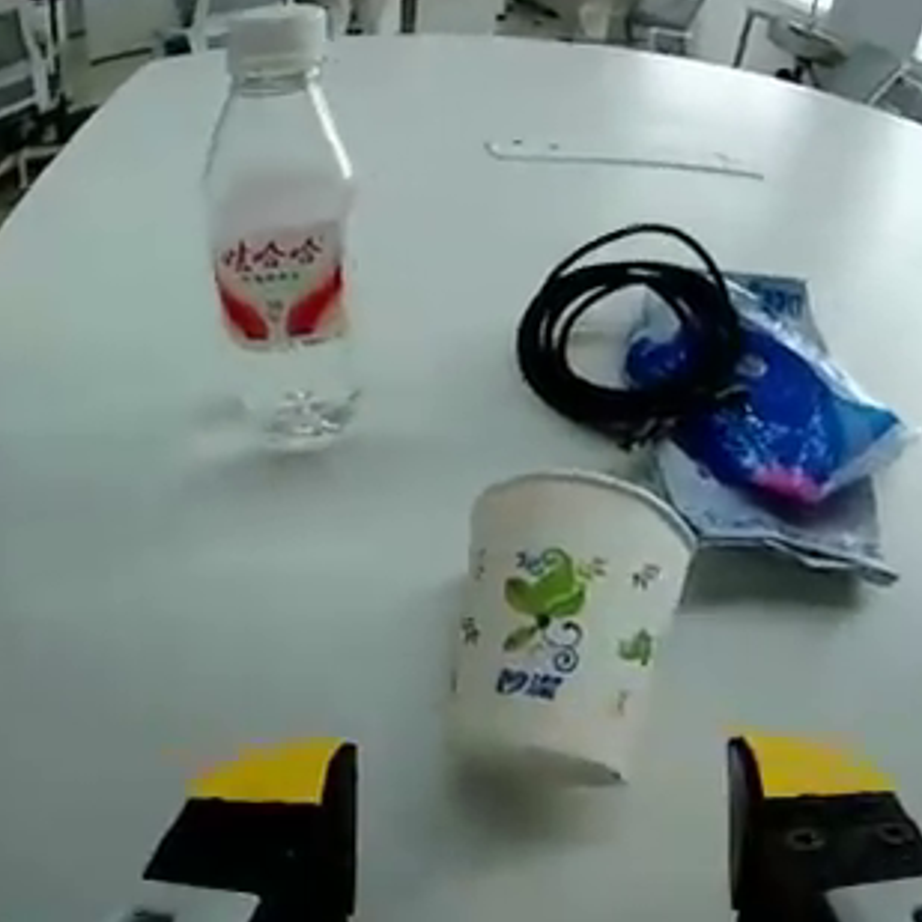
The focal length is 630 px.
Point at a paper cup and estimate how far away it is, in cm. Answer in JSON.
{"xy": [580, 556], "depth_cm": 17.1}
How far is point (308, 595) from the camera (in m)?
0.213
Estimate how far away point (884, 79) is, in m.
1.185
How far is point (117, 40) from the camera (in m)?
3.179
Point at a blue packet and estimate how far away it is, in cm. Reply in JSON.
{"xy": [801, 431], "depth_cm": 27.2}
